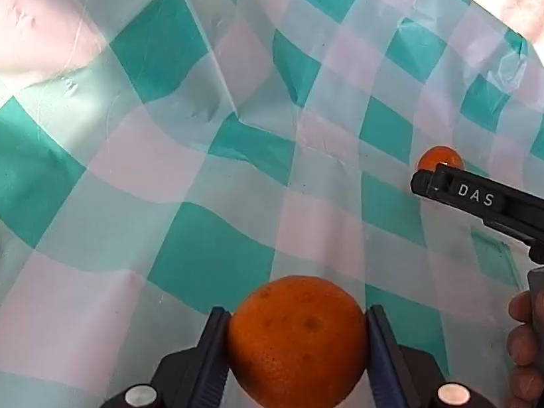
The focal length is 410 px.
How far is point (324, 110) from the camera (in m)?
0.353
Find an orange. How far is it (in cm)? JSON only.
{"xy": [299, 334], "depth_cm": 10.0}
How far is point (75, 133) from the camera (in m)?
0.188
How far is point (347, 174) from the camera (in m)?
0.306
